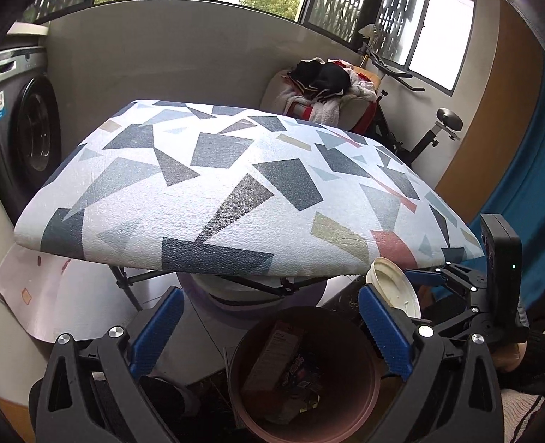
If you measured straight from the round pink plastic bin @ (x=303, y=378) to the point at (x=196, y=99) with a ruler, what would you get? Round it. Use a full sentence.
As the crow flies, the round pink plastic bin @ (x=303, y=378) to the point at (x=196, y=99) is 137cm.
For the log: distance between the point at (x=282, y=408) and the point at (x=346, y=120)? Round it. Use a full sentence.
The distance from the point at (x=282, y=408) to the point at (x=346, y=120) is 133cm.
how far is it the point at (x=300, y=355) to the point at (x=418, y=173)
Round it. Use a full sentence.
The direct distance between the point at (x=300, y=355) and the point at (x=418, y=173) works out to 157cm.
Length of the straight line joining the point at (x=116, y=160) and the point at (x=251, y=252)? Round it. Use a full sentence.
The distance of the point at (x=116, y=160) from the point at (x=251, y=252) is about 28cm.
What's the z-distance of the round pink plastic bin @ (x=303, y=378) from the camera? Round it. Use a full sentence.
The estimated depth of the round pink plastic bin @ (x=303, y=378) from the camera is 39cm.
Looking at this photo, what's the depth of the point at (x=196, y=99)? Round it. Use a full sentence.
The range from the camera to the point at (x=196, y=99) is 108cm.
